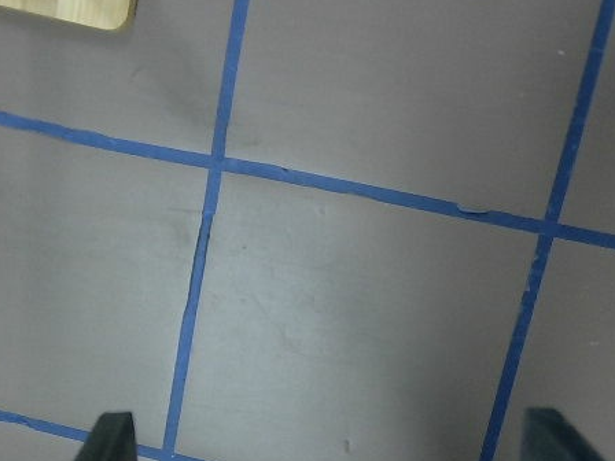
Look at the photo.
Based on this photo, what's the distance between the spot at <48, 399> and the spot at <441, 56>? Use cm. -> 39.6cm
In this picture, how far from the camera is the spot at <597, 192>? Use cm. -> 44.9cm
Camera-to-spot at <243, 328> range? Use cm. -> 48.2cm
Tell me the distance between the camera and the spot at <48, 399>. Use cm. -> 50.3cm
Depth of the spot at <249, 272> from the viewer? Use cm. -> 47.7cm
